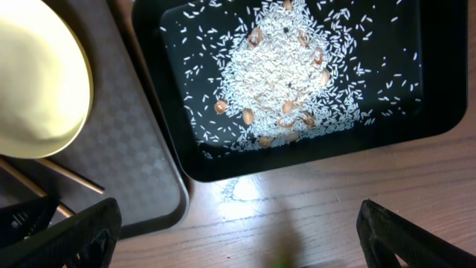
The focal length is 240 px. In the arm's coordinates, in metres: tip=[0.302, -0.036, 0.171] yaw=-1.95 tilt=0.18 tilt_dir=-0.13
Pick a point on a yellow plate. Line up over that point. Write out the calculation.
Yellow plate: pixel (45, 69)
Going straight down, the gripper lands at: (244, 123)
Gap right in the picture ≈ -0.221 m
Gap up in the picture ≈ 0.058 m
Picture right, in the arm's axes = (cos(yaw), sin(yaw)) = (cos(-1.95), sin(-1.95)) = (-0.370, -0.929)
Picture up, in the arm's axes = (-sin(yaw), cos(yaw)) = (0.929, -0.370)
Move = gap right * picture right + gap up * picture up = -0.221 * (-0.370, -0.929) + 0.058 * (0.929, -0.370) = (0.136, 0.184) m
New position = tip + move = (0.302, -0.036) + (0.136, 0.184) = (0.438, 0.148) m
Distance to move = sqrt(0.136^2 + 0.184^2) = 0.229 m
Already lined up (within 0.02 m)? 0.229 >= 0.02, so no
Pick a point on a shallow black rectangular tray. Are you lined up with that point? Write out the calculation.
Shallow black rectangular tray: pixel (436, 36)
Going straight down, the gripper lands at: (244, 123)
Gap right in the picture ≈ 0.177 m
Gap up in the picture ≈ 0.088 m
Picture right, in the arm's axes = (cos(yaw), sin(yaw)) = (cos(-1.95), sin(-1.95)) = (-0.370, -0.929)
Picture up, in the arm's axes = (-sin(yaw), cos(yaw)) = (0.929, -0.370)
Move = gap right * picture right + gap up * picture up = 0.177 * (-0.370, -0.929) + 0.088 * (0.929, -0.370) = (0.016, -0.197) m
New position = tip + move = (0.302, -0.036) + (0.016, -0.197) = (0.318, -0.233) m
Distance to move = sqrt(0.016^2 + (-0.197)^2) = 0.198 m
Lined up (within 0.02 m)? 0.198 >= 0.02, so no
